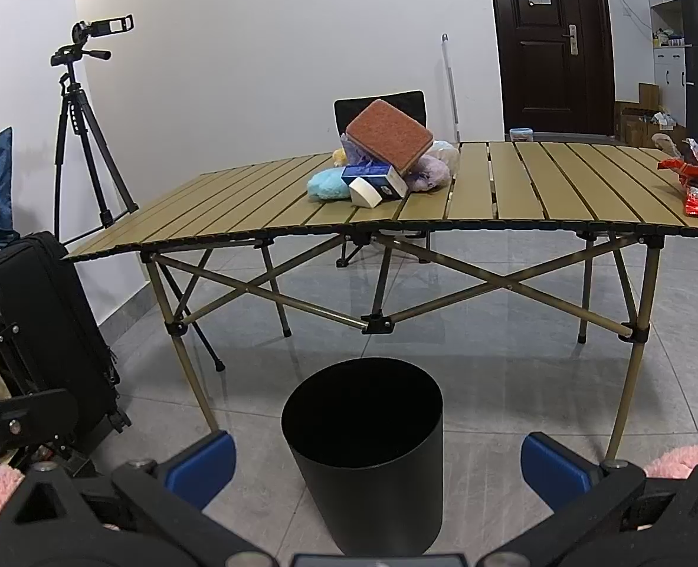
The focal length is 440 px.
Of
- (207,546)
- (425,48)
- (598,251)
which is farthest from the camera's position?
(425,48)

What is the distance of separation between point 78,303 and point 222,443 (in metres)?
0.99

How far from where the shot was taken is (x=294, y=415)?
605 millimetres

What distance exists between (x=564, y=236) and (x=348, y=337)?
1.02 meters

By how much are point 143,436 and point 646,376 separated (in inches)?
49.51

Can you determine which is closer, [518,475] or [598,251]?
[598,251]

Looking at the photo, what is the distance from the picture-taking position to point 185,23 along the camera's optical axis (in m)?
2.11

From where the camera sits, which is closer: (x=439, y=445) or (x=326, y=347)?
(x=439, y=445)

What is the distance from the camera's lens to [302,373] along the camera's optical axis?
3.678ft

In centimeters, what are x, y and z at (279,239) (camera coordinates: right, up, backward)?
(-33.2, 21.0, -207.6)

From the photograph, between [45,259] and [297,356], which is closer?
[45,259]

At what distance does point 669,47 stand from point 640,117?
0.82 metres

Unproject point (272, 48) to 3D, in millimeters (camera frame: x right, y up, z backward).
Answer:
(-420, 1262, -2083)

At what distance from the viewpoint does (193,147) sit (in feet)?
8.11

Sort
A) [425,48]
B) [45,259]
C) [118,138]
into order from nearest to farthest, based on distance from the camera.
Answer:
[45,259]
[425,48]
[118,138]

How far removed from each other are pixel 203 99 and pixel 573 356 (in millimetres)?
2314

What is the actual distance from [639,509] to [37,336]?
1.04 metres

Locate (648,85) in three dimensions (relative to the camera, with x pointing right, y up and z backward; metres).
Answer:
(2.897, 2.094, -3.301)

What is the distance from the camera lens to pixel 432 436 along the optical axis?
1.632 feet

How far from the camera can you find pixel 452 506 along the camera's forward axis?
0.69m

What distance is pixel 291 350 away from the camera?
4.012ft

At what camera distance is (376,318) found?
679 mm

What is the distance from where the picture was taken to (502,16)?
3560 millimetres
